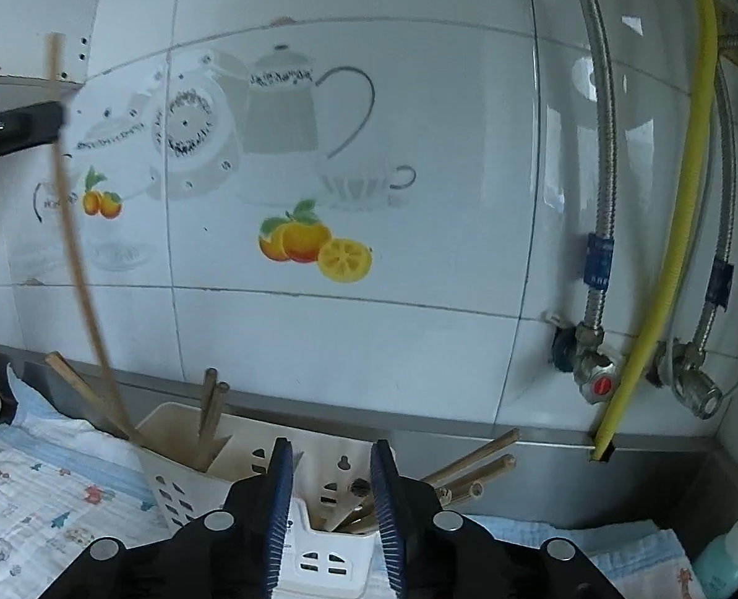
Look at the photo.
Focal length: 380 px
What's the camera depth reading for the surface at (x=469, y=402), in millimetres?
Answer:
344 mm
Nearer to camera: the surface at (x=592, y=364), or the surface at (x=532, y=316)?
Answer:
the surface at (x=592, y=364)
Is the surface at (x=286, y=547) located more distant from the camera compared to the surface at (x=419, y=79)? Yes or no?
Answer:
no
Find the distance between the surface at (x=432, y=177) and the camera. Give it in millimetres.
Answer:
295 mm
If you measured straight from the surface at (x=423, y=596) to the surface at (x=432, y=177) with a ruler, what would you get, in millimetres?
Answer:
287 mm
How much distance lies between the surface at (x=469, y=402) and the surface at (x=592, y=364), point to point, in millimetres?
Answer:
130 mm
